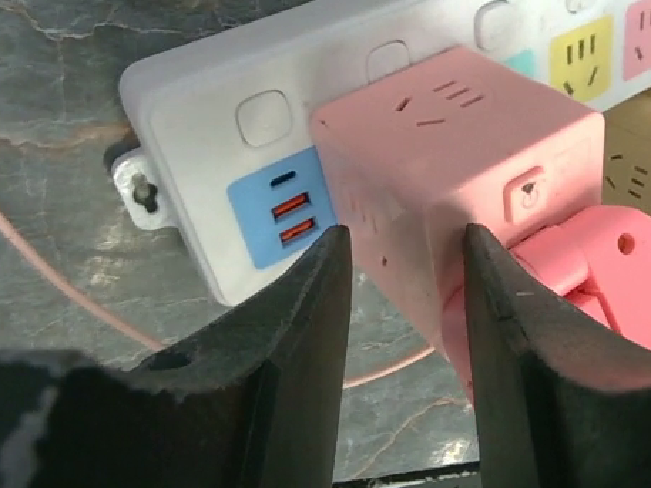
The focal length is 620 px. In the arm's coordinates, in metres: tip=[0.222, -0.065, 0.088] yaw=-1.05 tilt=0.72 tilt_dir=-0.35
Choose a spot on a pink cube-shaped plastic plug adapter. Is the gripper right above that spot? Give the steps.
Pink cube-shaped plastic plug adapter: pixel (459, 145)
Spot straight below the gripper: (389, 225)
Gap right in the picture ~ 0.021 m
Gap up in the picture ~ 0.017 m
Picture right, in the arm's axes = (cos(yaw), sin(yaw)) = (cos(-1.05), sin(-1.05)) = (0.498, -0.867)
Picture up, in the arm's axes = (-sin(yaw), cos(yaw)) = (0.867, 0.498)
Move = gap right * picture right + gap up * picture up = 0.021 * (0.498, -0.867) + 0.017 * (0.867, 0.498) = (0.025, -0.010) m
Goal = tip + move = (0.222, -0.065) + (0.025, -0.010) = (0.247, -0.075) m
Length of the move = sqrt(0.025**2 + (-0.010)**2) = 0.027 m
Lined up (within 0.02 m)? 0.027 >= 0.02, so no
